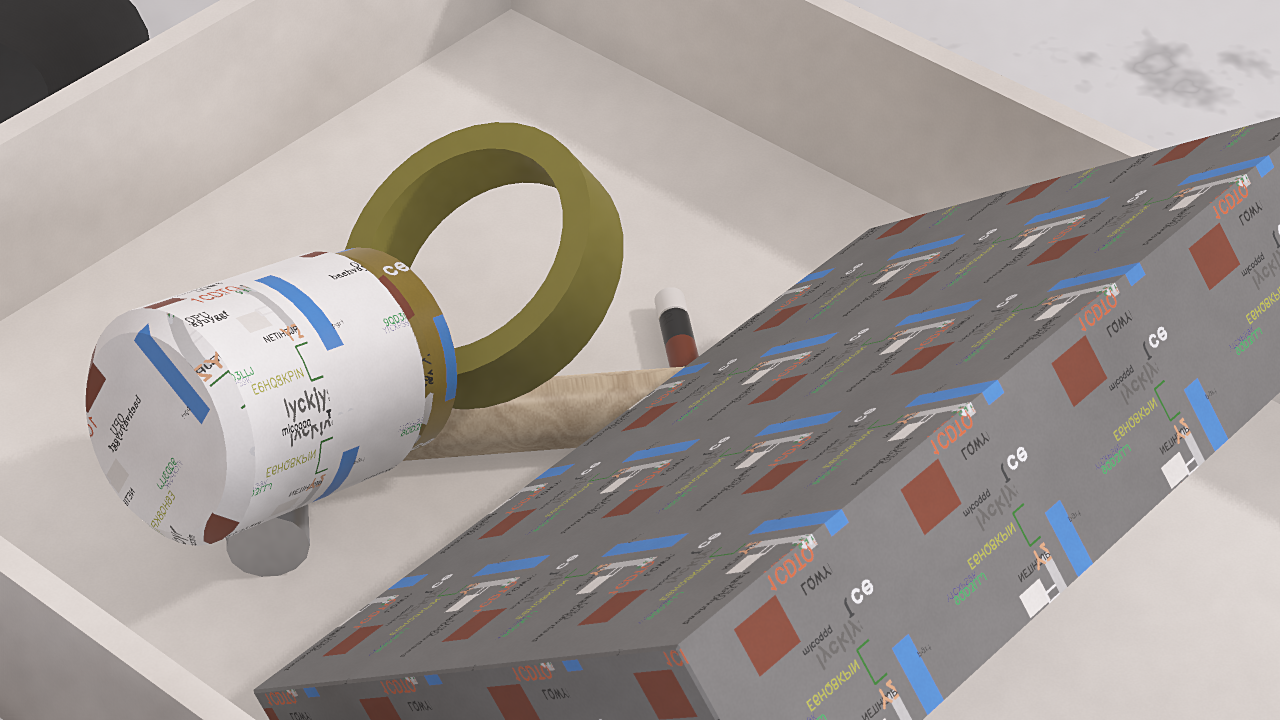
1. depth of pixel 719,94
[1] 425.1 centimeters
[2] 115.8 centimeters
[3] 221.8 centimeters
2
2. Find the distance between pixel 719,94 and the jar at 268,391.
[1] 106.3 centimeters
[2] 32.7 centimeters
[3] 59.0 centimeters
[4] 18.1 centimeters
2
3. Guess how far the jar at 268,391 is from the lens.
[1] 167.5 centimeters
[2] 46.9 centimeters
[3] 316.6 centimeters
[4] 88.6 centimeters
4
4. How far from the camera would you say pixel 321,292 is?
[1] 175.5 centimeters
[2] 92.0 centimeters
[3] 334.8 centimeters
2
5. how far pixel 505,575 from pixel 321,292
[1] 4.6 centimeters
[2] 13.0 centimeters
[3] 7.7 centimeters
2
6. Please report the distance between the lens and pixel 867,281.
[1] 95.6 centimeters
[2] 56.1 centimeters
1
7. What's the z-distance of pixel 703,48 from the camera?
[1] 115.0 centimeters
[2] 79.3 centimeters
1
